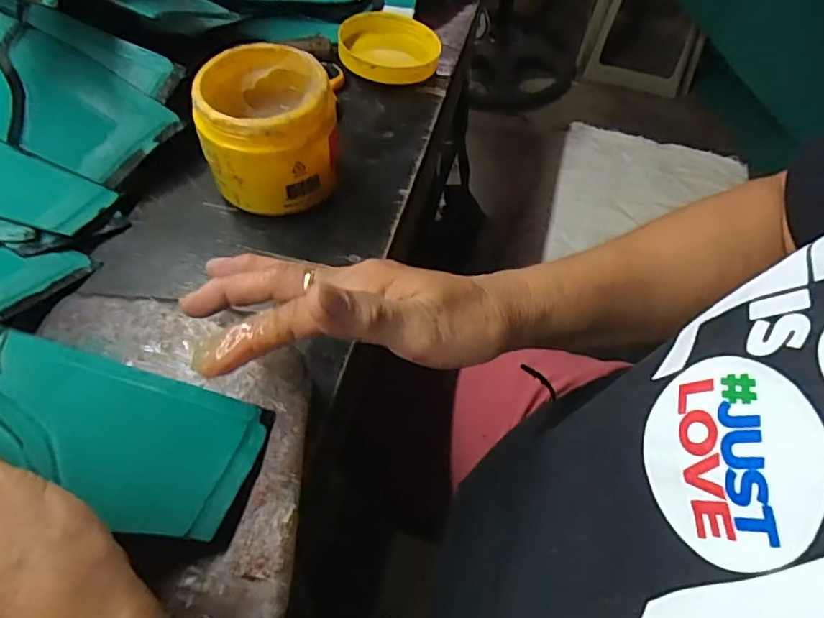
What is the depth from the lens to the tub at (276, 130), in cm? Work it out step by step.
Edge pixels: (267, 43), (267, 215)
True size parallel to the image plane ≈ 12.3 cm
Size in pixels = 215 − 43 = 172 px
Focal length ≈ 580 px
Distance from the camera = focal length × true size / size in pixels = 580 × 12.3 / 172 = 41.5 cm
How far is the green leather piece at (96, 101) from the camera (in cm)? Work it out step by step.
Edge pixels: (0, 28), (182, 125)
True size parallel to the image plane ≈ 15.2 cm
Size in pixels = √((182 − 0)² + (125 − 28)²) = 206 px
Distance from the camera = focal length × true size / size in pixels = 580 × 15.2 / 206 = 42.8 cm
